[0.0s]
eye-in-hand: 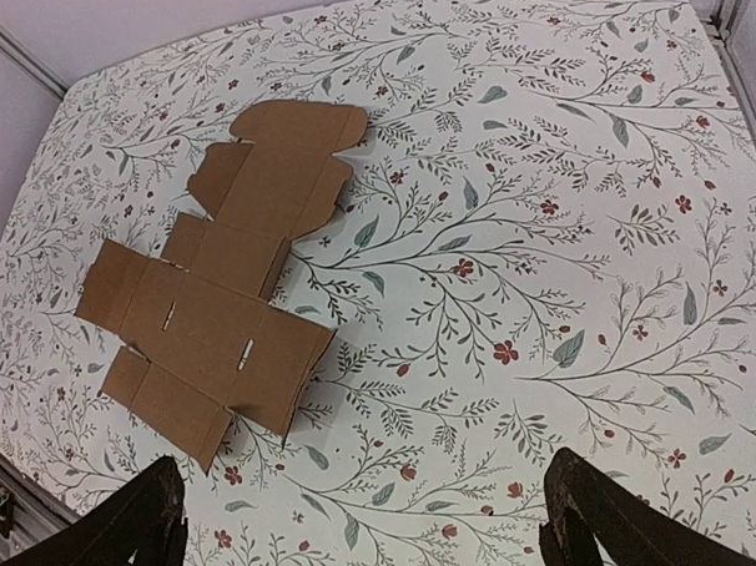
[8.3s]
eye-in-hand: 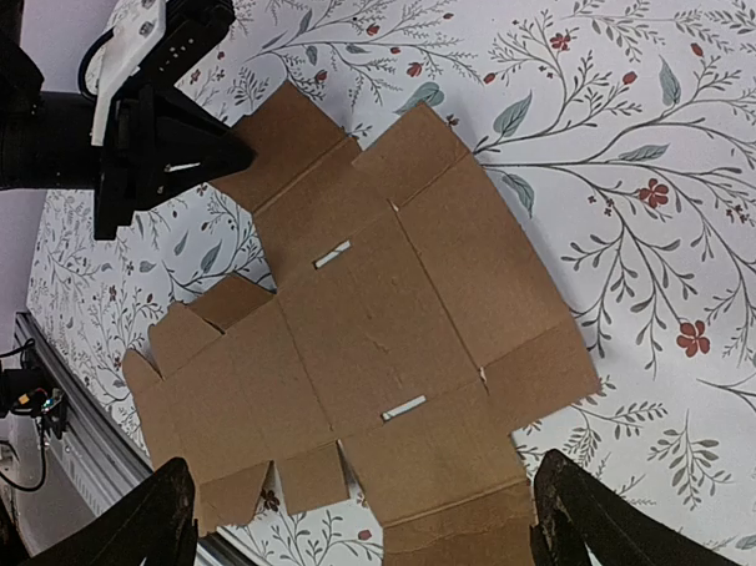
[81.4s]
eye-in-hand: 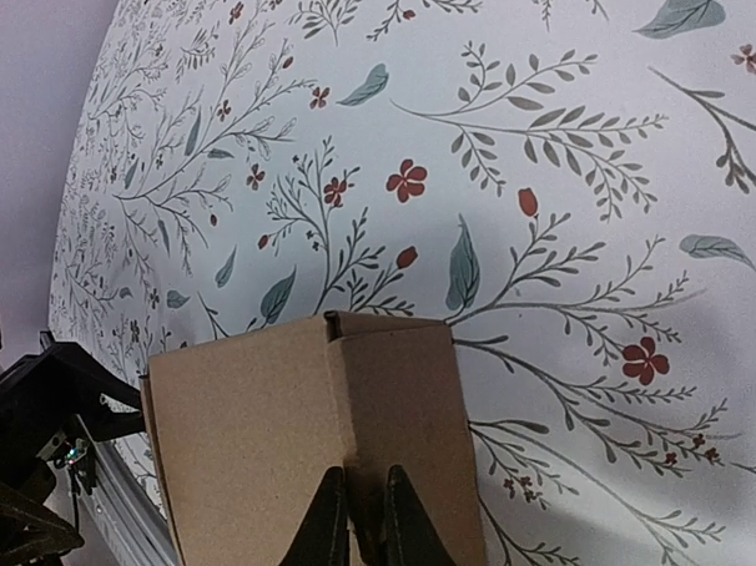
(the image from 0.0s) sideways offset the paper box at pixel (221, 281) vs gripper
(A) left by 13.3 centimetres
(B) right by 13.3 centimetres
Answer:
(A) left by 13.3 centimetres
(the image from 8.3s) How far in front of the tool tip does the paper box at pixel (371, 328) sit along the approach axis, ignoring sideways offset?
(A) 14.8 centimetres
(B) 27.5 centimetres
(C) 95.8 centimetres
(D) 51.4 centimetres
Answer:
(A) 14.8 centimetres
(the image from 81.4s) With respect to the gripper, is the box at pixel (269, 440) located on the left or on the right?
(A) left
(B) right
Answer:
(A) left
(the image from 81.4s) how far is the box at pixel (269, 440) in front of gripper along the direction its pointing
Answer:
1.5 centimetres
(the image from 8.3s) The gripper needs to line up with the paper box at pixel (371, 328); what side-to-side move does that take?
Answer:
right by 0.7 centimetres
